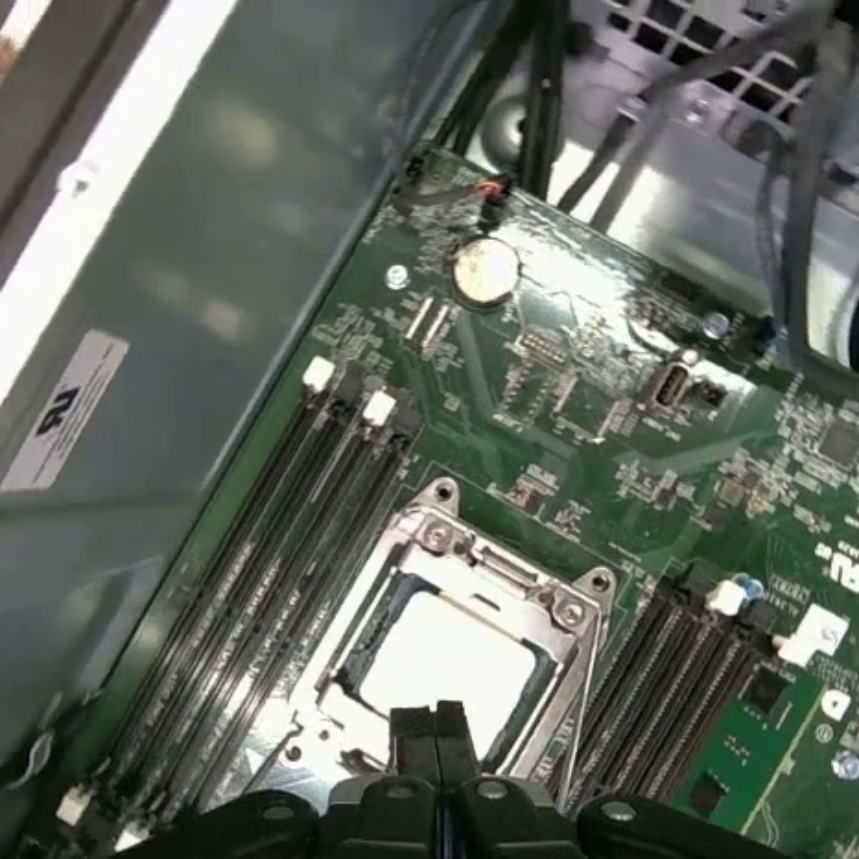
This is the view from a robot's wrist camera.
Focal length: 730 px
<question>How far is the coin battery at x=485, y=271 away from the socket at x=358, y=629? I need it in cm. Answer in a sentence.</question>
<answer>A straight line from the coin battery at x=485, y=271 to the socket at x=358, y=629 would be 11.6 centimetres long.</answer>
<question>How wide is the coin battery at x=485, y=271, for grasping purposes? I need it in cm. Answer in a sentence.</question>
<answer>The span of the coin battery at x=485, y=271 from edge to edge is 2.1 centimetres.</answer>
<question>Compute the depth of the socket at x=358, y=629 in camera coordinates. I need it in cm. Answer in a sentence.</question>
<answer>The range from the camera to the socket at x=358, y=629 is 22.2 centimetres.</answer>
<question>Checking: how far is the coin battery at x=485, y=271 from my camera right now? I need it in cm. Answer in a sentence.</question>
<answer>Looking through the camera, the coin battery at x=485, y=271 is about 22.5 centimetres away.</answer>
